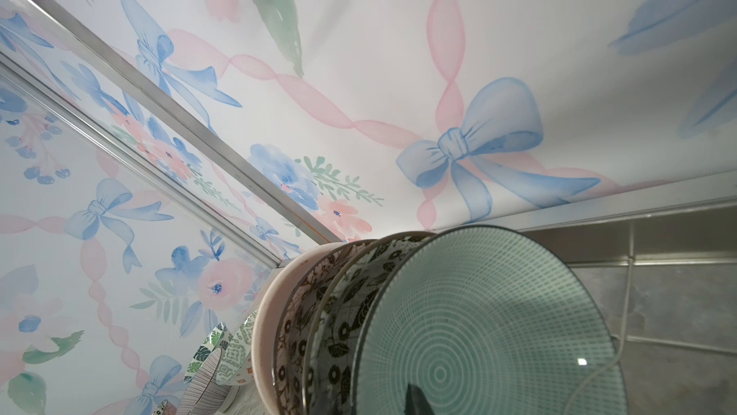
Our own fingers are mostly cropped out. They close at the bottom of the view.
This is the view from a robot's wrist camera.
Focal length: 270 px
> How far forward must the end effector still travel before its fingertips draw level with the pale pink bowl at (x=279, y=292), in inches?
The pale pink bowl at (x=279, y=292) is 2.9 in ahead.
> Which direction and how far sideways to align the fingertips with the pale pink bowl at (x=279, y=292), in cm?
Close to 5.3 cm to the left.
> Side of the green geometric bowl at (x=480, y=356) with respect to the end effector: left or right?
Confirmed: right.
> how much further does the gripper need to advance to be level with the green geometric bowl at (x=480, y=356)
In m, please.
Looks like 0.028 m.
